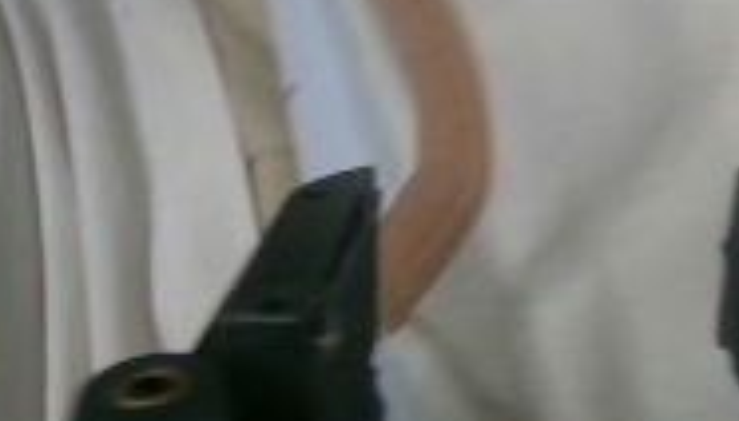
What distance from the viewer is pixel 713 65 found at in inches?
6.08

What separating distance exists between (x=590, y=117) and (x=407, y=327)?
0.051 meters

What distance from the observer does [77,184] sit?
184mm

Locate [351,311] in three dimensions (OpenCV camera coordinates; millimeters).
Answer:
(-1, 10, 83)

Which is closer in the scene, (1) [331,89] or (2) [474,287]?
(2) [474,287]

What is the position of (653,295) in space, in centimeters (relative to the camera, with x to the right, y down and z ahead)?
(4.7, 1.4, 13.7)

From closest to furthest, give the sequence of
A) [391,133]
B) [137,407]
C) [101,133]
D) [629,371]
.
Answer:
[137,407] < [629,371] < [391,133] < [101,133]

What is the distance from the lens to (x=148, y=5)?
207 millimetres

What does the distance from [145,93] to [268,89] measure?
0.090 feet

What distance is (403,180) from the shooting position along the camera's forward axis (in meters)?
0.158

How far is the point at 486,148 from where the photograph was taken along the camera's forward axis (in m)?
0.154

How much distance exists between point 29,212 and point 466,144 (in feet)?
0.303

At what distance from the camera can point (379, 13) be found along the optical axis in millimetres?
178

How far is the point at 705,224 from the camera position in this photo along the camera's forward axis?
5.53 inches

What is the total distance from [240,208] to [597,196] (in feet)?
0.237

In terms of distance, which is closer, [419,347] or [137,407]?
[137,407]

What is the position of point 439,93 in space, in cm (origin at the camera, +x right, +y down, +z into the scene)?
(1.3, -2.2, 16.1)

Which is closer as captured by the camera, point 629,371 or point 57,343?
point 629,371

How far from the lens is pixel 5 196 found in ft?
0.602

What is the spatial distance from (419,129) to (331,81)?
2.4 cm

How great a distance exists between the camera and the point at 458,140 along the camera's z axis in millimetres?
156

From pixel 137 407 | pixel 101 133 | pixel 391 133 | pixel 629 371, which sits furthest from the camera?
pixel 101 133
